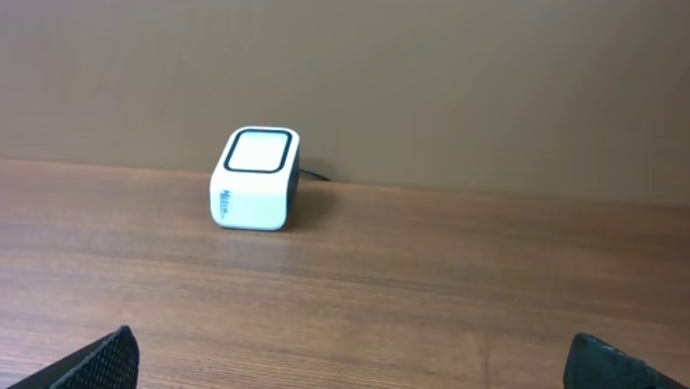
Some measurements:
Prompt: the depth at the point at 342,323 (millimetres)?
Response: approximately 380 mm

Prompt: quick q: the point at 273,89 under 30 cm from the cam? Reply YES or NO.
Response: NO

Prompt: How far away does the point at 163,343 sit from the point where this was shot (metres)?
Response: approximately 0.358 m

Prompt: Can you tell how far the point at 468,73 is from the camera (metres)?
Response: approximately 0.557 m

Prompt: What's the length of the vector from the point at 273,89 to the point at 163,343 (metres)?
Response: approximately 0.363 m

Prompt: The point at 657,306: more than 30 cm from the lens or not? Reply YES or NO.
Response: YES

